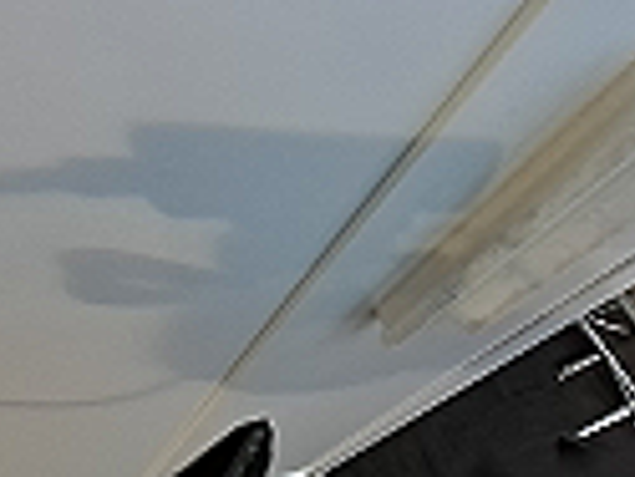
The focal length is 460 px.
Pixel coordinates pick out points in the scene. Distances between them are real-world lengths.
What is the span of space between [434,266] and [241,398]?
21.7cm

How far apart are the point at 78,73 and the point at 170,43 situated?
0.025 m

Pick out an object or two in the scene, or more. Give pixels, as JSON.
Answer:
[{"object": "white door panel", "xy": [226, 230]}]

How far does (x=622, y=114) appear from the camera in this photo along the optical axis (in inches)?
6.99

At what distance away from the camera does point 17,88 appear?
0.384 feet

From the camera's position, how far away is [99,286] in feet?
0.641

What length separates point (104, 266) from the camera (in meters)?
0.185

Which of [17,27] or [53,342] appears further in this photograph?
[53,342]

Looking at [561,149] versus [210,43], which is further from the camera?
[561,149]

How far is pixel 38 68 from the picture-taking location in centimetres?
11.5

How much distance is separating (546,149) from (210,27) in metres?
0.155

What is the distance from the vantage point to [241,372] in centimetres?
33.1

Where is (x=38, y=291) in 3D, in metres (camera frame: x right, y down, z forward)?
(-0.112, 0.021, 0.184)

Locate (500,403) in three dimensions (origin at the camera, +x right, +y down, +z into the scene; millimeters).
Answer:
(631, 570, 1534)

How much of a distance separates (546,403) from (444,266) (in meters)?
1.699

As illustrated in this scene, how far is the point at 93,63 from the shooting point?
0.388ft

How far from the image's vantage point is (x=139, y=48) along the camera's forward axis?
11.8cm

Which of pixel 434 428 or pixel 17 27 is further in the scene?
pixel 434 428
